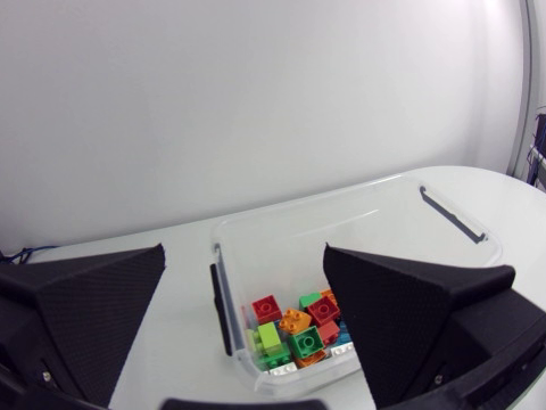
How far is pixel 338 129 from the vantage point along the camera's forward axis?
1.886 feet

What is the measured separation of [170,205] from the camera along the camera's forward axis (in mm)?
542

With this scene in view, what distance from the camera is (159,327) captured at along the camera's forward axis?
34.1 centimetres

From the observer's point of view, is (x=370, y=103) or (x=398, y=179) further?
(x=370, y=103)

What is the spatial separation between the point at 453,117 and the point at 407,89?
0.911 ft

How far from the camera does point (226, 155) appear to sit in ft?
1.72

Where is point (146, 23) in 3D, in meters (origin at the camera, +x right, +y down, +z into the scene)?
(-0.219, -0.324, 0.334)

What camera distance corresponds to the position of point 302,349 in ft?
0.90

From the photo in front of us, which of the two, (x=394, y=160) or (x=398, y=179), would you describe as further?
(x=394, y=160)

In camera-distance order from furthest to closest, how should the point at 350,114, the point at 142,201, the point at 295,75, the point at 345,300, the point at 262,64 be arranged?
the point at 350,114
the point at 142,201
the point at 295,75
the point at 262,64
the point at 345,300

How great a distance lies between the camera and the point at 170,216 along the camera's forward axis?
0.56 meters

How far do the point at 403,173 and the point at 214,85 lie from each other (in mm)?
585

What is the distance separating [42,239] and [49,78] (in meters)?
0.42

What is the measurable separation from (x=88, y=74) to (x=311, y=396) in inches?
24.61

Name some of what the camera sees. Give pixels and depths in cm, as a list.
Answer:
- container (458,222): 25.4 cm
- bricks (295,326): 29.9 cm

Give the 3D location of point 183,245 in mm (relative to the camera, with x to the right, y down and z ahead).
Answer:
(-182, 85, 505)

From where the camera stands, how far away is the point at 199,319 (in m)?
0.36

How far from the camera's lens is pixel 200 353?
30.9 centimetres
